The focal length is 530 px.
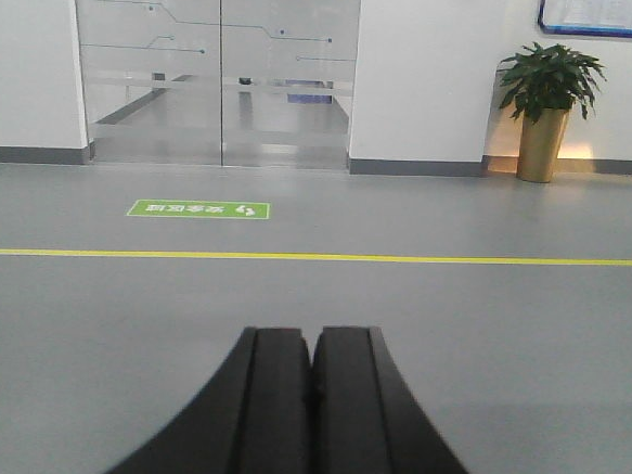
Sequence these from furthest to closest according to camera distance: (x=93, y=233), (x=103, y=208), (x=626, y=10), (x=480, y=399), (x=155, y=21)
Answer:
(x=626, y=10) → (x=155, y=21) → (x=103, y=208) → (x=93, y=233) → (x=480, y=399)

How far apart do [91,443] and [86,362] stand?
0.351 metres

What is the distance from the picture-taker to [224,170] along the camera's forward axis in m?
3.674

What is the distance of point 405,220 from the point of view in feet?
9.646

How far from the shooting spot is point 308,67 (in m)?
3.545

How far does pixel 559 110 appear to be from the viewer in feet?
11.879

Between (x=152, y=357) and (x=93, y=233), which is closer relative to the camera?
(x=152, y=357)

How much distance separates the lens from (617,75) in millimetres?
3890

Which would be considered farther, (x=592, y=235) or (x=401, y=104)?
(x=401, y=104)

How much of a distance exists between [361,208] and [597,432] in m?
1.821

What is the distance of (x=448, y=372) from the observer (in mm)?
1692

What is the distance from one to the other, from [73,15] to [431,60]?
2.371 m

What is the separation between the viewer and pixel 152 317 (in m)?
1.887

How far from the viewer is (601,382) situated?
5.564ft

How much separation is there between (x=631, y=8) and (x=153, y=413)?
4.112 metres

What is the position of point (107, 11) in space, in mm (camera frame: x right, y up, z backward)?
(-1353, 1468, -3358)

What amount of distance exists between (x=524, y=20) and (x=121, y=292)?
129.97 inches

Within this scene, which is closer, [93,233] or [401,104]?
[93,233]

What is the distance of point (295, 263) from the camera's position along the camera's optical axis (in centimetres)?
236.8

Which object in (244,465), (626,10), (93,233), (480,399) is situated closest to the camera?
(244,465)

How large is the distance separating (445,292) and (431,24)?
6.856ft

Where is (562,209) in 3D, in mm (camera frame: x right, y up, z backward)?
(1499, 168, -3272)

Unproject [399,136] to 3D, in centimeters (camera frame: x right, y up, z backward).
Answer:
(59.4, 71.5, -373.1)
